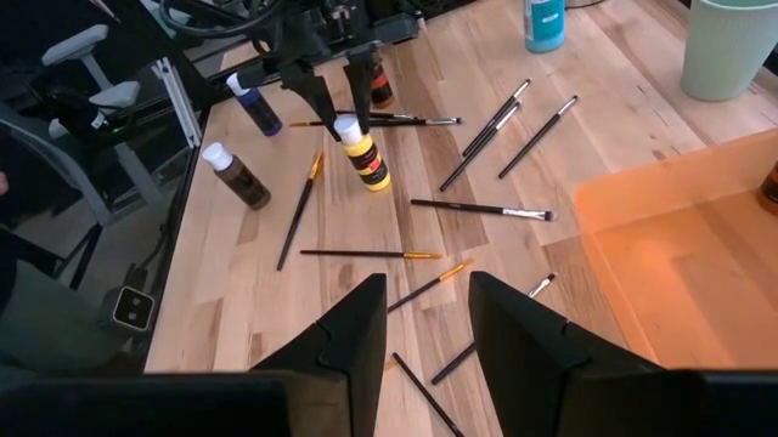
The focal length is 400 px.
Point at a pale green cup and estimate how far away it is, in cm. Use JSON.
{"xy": [733, 29], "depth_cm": 33.1}
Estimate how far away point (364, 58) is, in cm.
37.2
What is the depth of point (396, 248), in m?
0.420
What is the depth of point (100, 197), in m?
1.246
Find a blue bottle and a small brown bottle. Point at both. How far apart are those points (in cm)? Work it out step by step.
Blue bottle: at (552, 38), depth ~ 50.5 cm
Small brown bottle: at (231, 170), depth ~ 46.5 cm
Gap across the image ~ 43.1 cm
Depth gap = 50.5 - 46.5 = 4.0 cm
Straight-line distance = sqrt(gap across the image**2 + depth gap**2) = sqrt(43.1**2 + 4.0**2) = 43.3 cm
